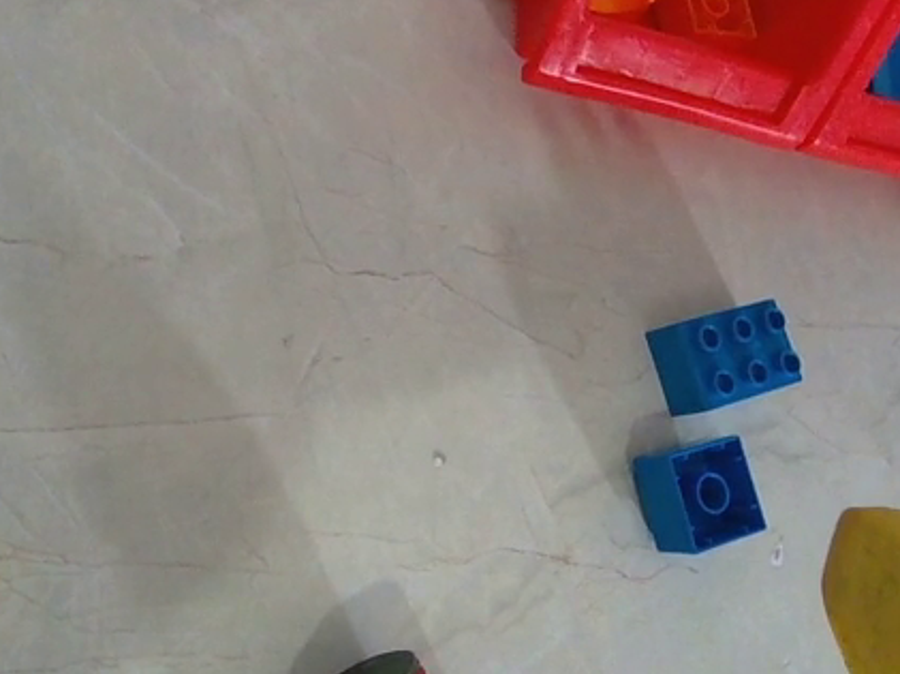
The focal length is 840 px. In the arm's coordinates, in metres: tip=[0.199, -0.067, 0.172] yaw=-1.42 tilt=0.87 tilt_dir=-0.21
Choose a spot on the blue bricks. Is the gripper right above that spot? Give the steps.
Blue bricks: at (723, 356)
Going straight down, the gripper lands at: (180, 549)
Error right in the image ~ 0.179 m
Error up in the image ~ 0.062 m
Image right, in the arm's axes = (cos(yaw), sin(yaw)) = (cos(-1.42), sin(-1.42)) = (0.150, -0.989)
Image up, in the arm's axes = (-sin(yaw), cos(yaw)) = (0.989, 0.150)
Move = error right * image right + error up * image up = 0.179 * (0.150, -0.989) + 0.062 * (0.989, 0.150) = (0.088, -0.168) m
Goal = tip + move = (0.199, -0.067) + (0.088, -0.168) = (0.287, -0.235) m
Length of the move = sqrt(0.088**2 + (-0.168)**2) = 0.190 m
Lined up (within 0.02 m)? 0.190 >= 0.02, so no
